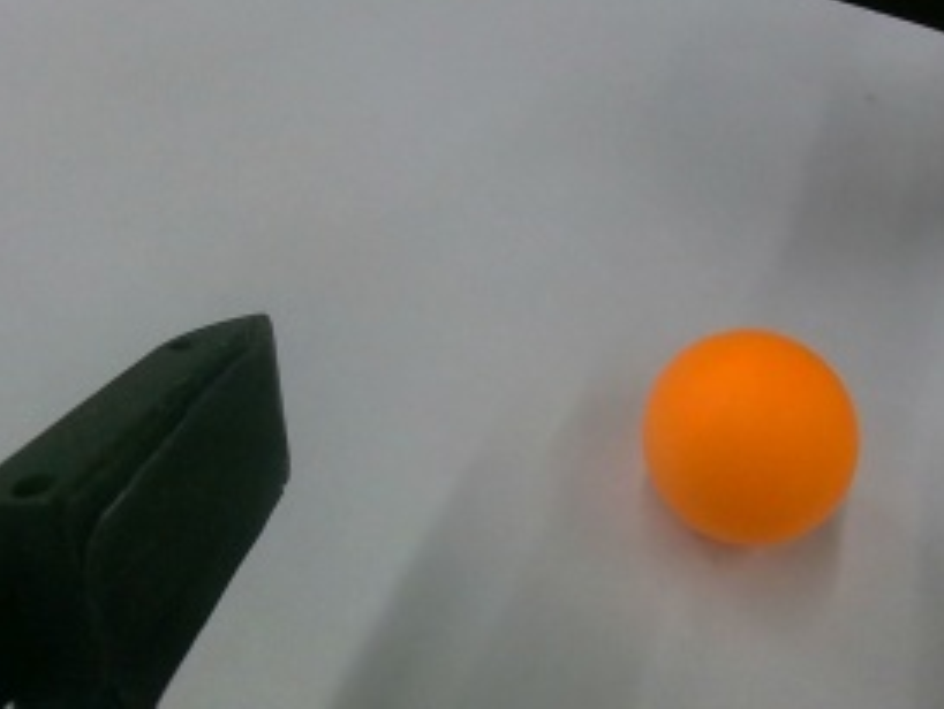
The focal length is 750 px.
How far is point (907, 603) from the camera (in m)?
0.146
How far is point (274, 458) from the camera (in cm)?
8.6
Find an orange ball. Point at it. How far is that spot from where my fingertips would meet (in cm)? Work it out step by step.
Where the fingertips would meet: pixel (624, 343), depth ≈ 11.4 cm
Orange ball: pixel (752, 434), depth ≈ 12.8 cm
Forward = object depth - fingertip depth = 12.8 - 11.4 = 1.4 cm
Right of the fingertips ≈ 2.3 cm
Down from the fingertips ≈ 1.6 cm
Distance = √(forward² + right² + down²) = √(1.4² + 2.3² + 1.6²) = 3.1 cm
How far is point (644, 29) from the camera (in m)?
0.306
